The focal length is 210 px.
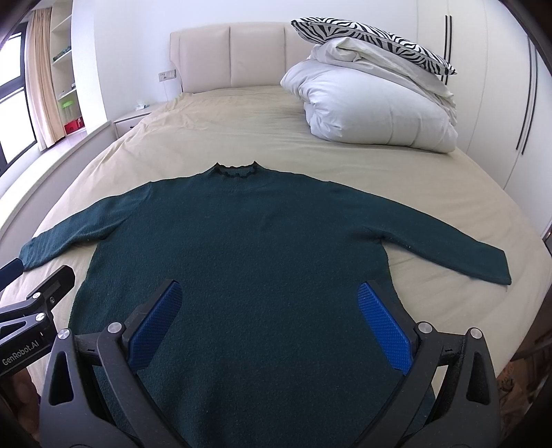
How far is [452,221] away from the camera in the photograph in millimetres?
403

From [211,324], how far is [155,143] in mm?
708

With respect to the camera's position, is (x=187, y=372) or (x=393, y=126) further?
(x=393, y=126)

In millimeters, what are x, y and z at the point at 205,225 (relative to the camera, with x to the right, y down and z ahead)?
(-121, 5, 377)

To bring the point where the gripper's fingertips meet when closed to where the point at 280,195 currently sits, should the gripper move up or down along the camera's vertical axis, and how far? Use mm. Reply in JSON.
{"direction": "up", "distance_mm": 92}

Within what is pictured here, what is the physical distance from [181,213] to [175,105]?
1.21 m

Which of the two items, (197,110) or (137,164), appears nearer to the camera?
(137,164)

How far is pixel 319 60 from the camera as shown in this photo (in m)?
0.61

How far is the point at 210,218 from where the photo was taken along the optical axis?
0.39 m

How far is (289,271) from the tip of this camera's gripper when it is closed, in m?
0.19

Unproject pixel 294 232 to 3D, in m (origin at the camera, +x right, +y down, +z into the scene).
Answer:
(0.038, 0.017, 0.374)

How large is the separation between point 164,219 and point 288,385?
35.5 centimetres

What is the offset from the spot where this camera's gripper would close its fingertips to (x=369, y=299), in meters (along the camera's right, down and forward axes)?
(0.050, 0.004, -0.028)

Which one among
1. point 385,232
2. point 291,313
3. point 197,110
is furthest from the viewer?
point 197,110

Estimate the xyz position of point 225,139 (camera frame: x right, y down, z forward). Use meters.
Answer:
(-0.165, -0.288, 0.690)

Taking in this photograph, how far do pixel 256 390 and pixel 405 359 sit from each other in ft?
0.67

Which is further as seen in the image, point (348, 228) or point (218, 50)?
point (218, 50)

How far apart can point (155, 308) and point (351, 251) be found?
1.059ft

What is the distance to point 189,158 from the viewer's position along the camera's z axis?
58.3 cm

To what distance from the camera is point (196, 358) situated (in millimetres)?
213

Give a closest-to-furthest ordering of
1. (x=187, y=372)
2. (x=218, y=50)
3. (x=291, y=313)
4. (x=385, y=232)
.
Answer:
(x=187, y=372), (x=291, y=313), (x=385, y=232), (x=218, y=50)

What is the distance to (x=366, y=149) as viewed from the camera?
2.104ft

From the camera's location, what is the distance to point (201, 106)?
109.0 cm

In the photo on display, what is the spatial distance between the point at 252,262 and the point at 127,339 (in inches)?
10.59

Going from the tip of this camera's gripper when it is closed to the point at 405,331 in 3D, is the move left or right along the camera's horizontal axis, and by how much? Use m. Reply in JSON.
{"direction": "right", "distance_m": 0.052}

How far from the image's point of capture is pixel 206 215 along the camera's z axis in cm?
39.4

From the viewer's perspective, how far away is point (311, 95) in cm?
58.8
